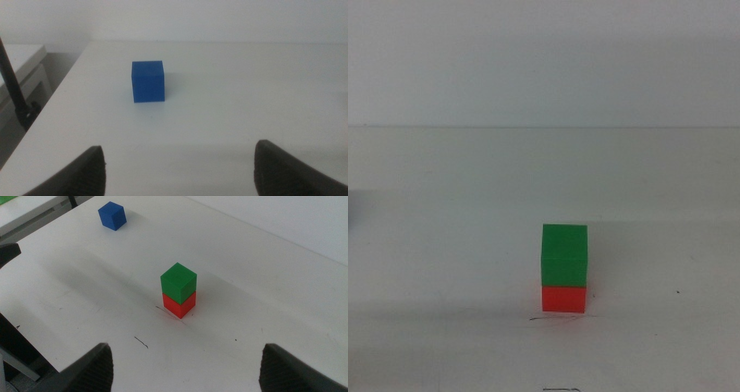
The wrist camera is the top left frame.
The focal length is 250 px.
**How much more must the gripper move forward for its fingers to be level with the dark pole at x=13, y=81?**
31.4 cm.

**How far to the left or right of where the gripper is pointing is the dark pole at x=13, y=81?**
Left: 28.3 cm.

